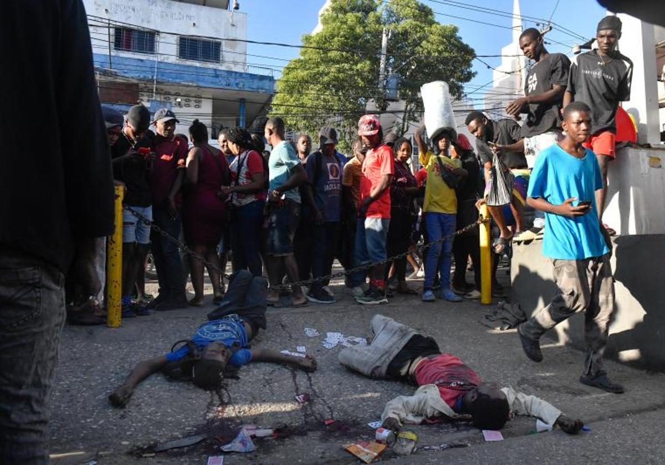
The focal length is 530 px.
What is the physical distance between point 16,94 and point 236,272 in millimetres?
3409

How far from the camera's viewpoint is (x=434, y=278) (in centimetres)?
638

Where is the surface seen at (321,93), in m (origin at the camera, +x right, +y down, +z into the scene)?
(-0.50, -6.11, 23.38)

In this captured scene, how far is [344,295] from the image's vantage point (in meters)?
6.51

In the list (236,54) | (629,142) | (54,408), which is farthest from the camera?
(236,54)

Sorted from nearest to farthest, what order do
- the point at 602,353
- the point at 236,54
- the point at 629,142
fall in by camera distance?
1. the point at 602,353
2. the point at 629,142
3. the point at 236,54

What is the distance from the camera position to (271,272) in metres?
5.95

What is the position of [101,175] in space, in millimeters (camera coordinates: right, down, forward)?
(-695, -172, 1600)

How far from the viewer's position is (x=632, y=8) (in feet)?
4.26

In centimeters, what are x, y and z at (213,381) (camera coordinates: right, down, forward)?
(-77, 96, 345)

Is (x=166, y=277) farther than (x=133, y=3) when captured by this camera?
No

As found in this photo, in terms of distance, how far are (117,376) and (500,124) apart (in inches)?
201

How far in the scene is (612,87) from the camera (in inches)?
200

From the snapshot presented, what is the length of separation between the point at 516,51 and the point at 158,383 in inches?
1448

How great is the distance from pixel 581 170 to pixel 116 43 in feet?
96.7

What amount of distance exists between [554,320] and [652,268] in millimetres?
971

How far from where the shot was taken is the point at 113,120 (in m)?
4.89

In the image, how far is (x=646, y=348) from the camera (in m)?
4.15

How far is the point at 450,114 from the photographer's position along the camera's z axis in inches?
263

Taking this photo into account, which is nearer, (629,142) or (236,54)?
(629,142)

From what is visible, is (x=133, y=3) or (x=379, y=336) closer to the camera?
(x=379, y=336)

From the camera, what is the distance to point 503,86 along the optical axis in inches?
1447

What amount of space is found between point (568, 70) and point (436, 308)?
9.45 feet
